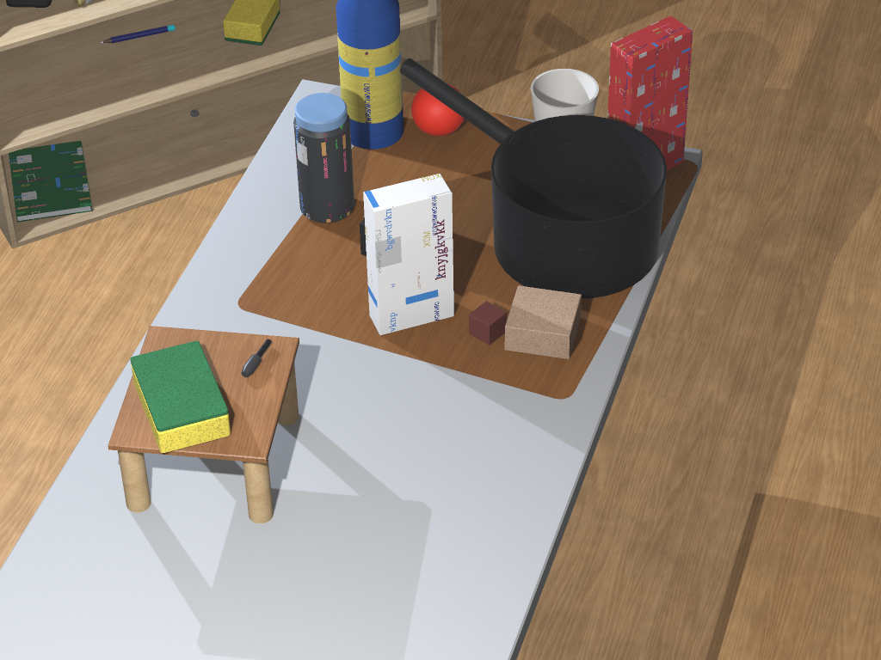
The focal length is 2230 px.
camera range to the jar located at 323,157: 2.59 m
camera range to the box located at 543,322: 2.47 m
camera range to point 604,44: 4.00 m
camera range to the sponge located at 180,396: 2.24 m
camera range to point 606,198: 2.68 m
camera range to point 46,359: 3.41 m
